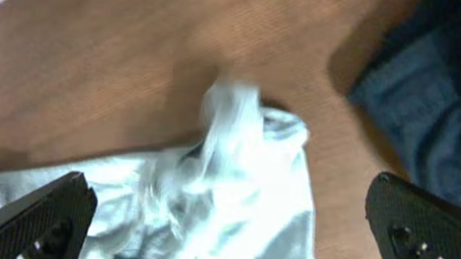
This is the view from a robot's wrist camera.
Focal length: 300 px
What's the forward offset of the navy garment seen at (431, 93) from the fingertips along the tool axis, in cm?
10
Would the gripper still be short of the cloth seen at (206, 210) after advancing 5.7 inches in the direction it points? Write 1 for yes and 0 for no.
0
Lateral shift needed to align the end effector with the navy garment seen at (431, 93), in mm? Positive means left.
-125
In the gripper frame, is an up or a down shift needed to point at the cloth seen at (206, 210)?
down
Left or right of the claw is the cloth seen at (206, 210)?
left
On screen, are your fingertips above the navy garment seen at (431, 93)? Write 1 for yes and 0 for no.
0
